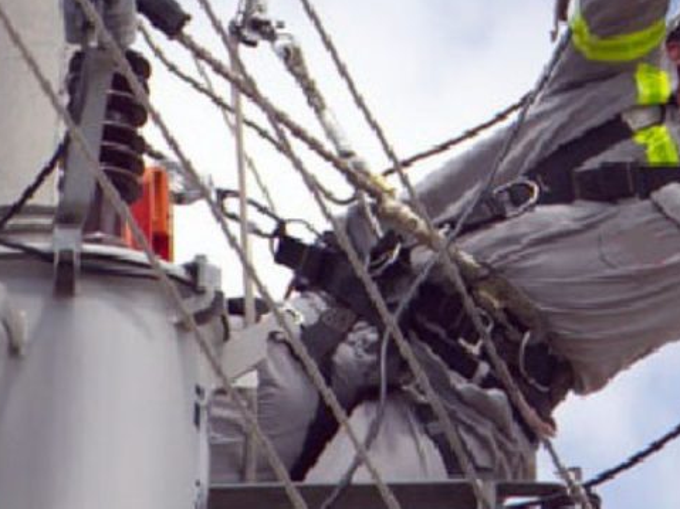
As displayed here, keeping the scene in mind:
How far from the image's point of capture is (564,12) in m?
10.1

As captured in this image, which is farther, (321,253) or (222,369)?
(321,253)

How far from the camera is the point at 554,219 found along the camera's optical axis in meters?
9.76

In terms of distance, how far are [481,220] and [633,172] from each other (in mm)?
316

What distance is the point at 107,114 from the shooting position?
7250mm

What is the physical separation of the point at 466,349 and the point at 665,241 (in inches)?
19.3

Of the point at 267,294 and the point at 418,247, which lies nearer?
the point at 267,294

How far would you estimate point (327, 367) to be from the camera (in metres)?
9.52

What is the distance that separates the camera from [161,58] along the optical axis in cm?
792

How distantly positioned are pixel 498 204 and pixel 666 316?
1.31 feet

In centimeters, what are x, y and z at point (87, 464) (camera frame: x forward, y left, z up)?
(709, 36, -30)

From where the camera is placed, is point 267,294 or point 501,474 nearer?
point 267,294

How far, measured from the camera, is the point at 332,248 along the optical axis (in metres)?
9.49

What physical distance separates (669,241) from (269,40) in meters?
1.02

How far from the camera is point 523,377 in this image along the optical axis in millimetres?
9632

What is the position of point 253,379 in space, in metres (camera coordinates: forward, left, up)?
(7.89, 0.14, -0.20)

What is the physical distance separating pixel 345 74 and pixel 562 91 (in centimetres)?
107

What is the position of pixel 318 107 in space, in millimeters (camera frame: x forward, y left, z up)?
(9233, 40, 276)

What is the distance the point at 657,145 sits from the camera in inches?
388

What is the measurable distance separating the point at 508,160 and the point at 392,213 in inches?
30.3

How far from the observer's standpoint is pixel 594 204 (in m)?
9.76
